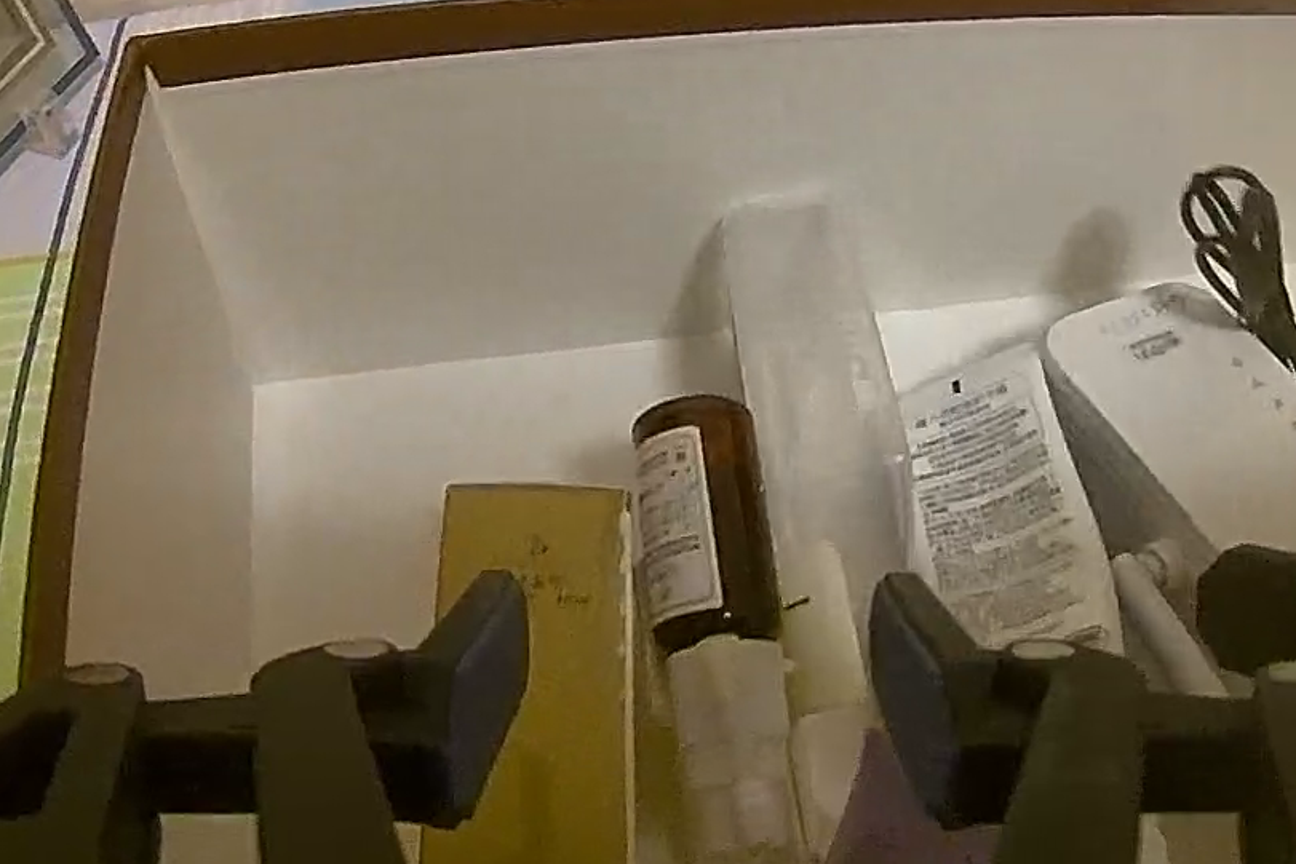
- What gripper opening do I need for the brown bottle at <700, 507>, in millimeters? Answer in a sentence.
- To fit around the brown bottle at <700, 507>, the fingers should spread 24 mm.
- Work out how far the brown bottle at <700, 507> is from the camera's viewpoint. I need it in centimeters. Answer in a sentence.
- The camera sees the brown bottle at <700, 507> at a depth of 21.4 cm.
